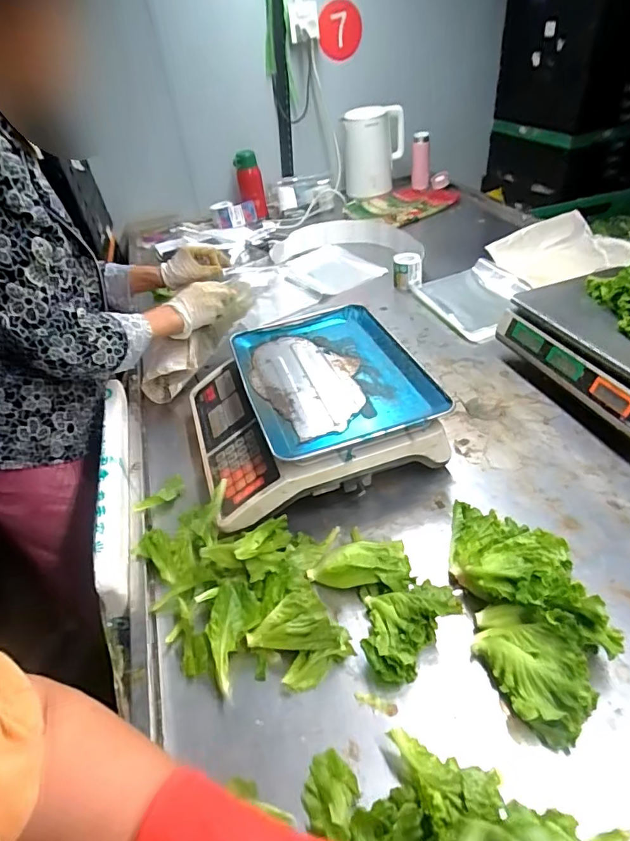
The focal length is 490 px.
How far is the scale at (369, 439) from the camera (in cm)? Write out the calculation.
Edge pixels: (203, 471), (448, 394)
Real size ≈ 38.2 cm
Size in pixels = √((448 − 203)² + (471 − 394)²) = 257 px
Depth = focal length × real size ÷ size in pixels = 490 × 38.2 ÷ 257 = 72.8 cm
